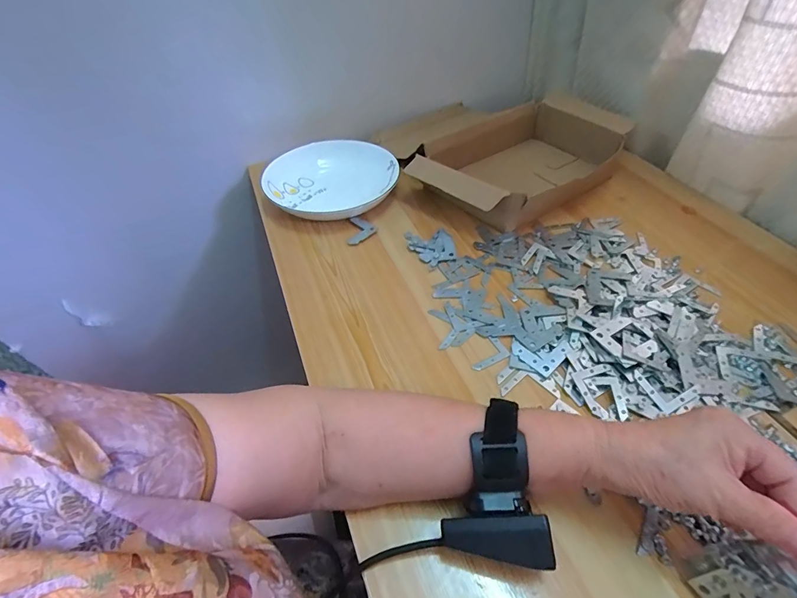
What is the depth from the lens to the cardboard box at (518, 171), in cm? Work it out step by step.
Edge pixels: (445, 196), (627, 119)
True size parallel to the image plane ≈ 31.0 cm
Size in the image = sqrt((627 - 445)^2 + (196 - 119)^2) = 198 px
Focal length ≈ 390 px
Distance from the camera = focal length * true size / size in the image = 390 * 31.0 / 198 = 61.1 cm
